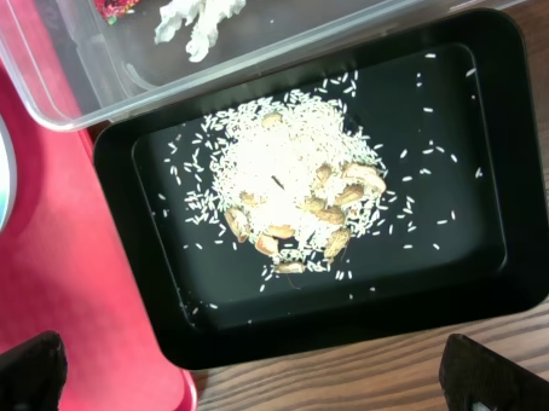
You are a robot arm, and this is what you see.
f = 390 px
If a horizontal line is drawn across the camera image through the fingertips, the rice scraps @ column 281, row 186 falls above it.
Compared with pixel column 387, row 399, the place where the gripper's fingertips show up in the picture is higher.
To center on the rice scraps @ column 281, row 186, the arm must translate right.
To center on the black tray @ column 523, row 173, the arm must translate right.
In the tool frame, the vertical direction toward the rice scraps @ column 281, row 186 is down.
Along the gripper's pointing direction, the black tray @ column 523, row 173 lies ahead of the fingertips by 15.8 cm.
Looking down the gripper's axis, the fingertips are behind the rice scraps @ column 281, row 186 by 19.1 cm.
